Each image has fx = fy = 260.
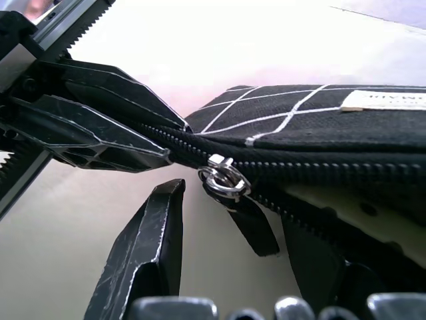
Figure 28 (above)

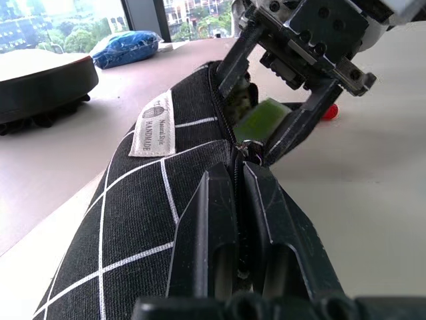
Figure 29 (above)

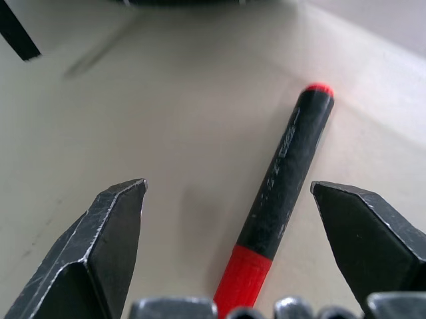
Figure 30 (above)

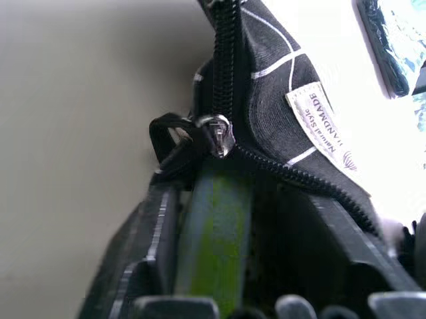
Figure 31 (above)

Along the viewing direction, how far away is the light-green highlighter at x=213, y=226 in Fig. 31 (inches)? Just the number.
2.9
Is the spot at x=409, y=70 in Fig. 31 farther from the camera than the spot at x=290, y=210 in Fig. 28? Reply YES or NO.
YES
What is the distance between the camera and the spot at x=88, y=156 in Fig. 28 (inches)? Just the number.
3.4
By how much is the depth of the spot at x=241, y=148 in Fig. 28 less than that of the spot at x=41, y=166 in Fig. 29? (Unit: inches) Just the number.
8.0
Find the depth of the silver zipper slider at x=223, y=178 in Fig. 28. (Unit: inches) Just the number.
2.8
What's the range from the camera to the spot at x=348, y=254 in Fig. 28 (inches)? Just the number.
2.4
